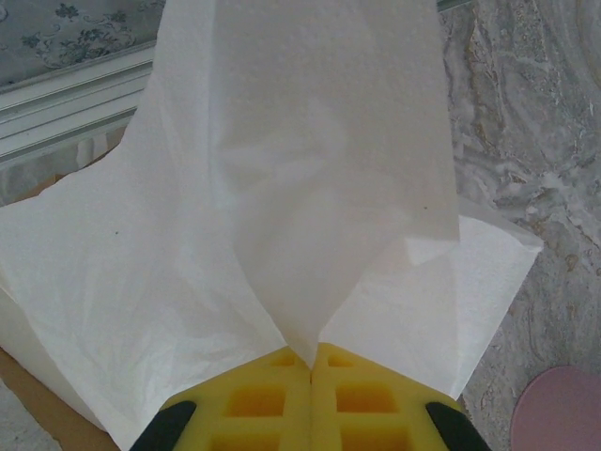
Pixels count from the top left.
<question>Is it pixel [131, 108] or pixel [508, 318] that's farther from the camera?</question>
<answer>pixel [508, 318]</answer>
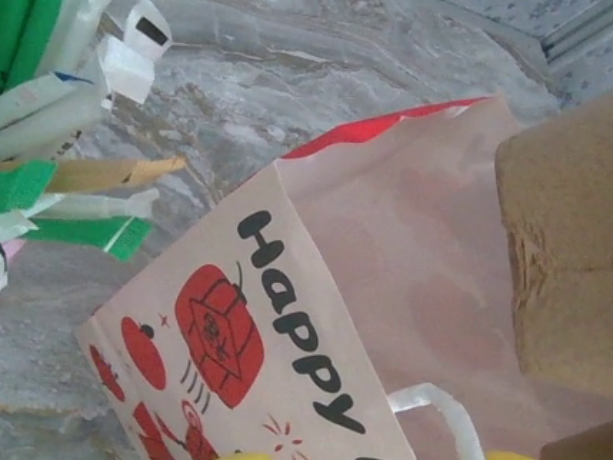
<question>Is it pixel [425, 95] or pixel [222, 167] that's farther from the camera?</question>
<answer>pixel [425, 95]</answer>
